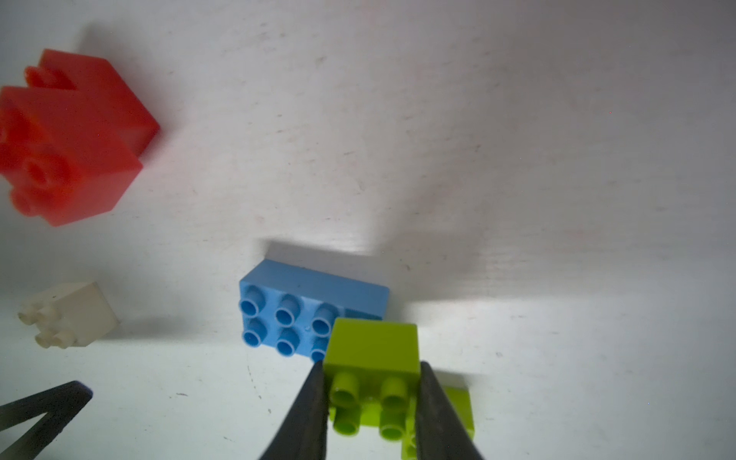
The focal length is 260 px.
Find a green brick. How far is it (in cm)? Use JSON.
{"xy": [372, 358], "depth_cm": 8.1}
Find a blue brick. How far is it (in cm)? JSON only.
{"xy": [292, 299], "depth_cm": 10.4}
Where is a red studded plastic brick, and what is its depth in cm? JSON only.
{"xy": [78, 127], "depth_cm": 8.5}
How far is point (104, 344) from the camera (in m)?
0.165
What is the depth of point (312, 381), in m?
0.081
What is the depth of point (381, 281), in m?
0.115
